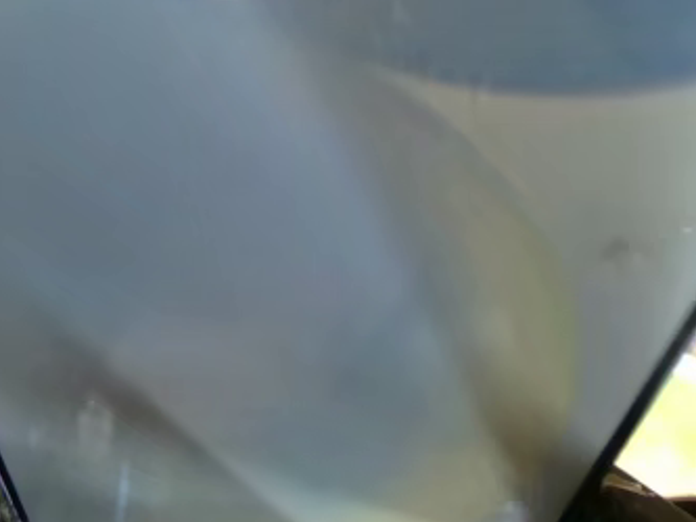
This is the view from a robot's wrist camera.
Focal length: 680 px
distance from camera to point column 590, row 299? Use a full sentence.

The depth of point column 590, row 299 is 7.2cm.

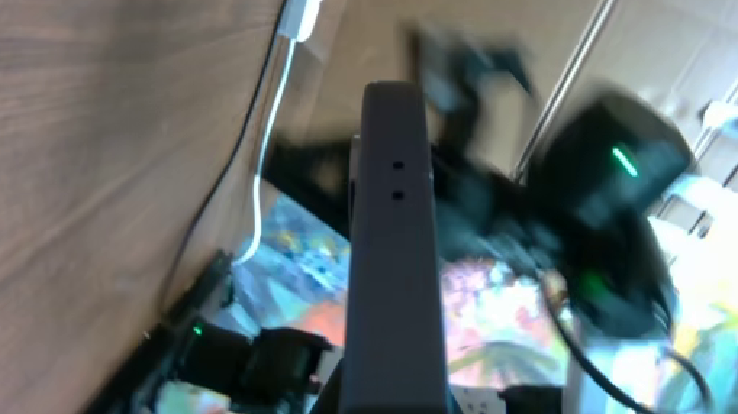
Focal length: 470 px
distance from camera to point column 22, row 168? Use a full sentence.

The depth of point column 22, row 168 is 21.3cm.

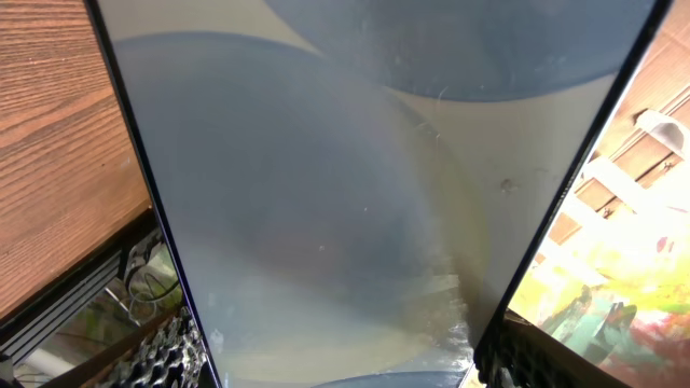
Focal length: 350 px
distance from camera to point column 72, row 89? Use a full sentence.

The depth of point column 72, row 89 is 23.2cm.

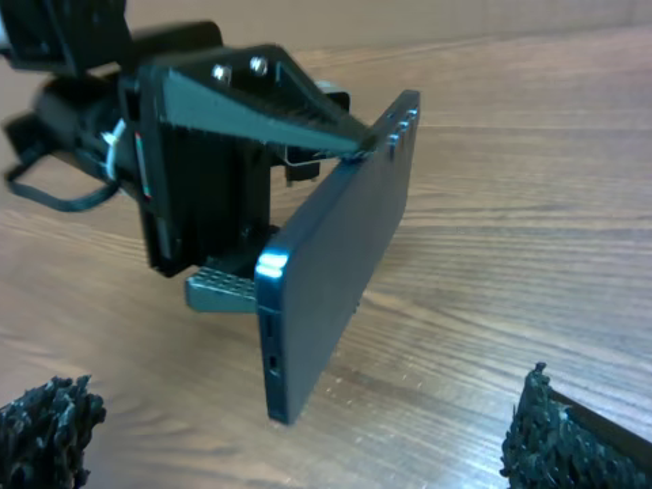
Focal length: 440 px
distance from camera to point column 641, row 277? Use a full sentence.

The depth of point column 641, row 277 is 33.3cm.

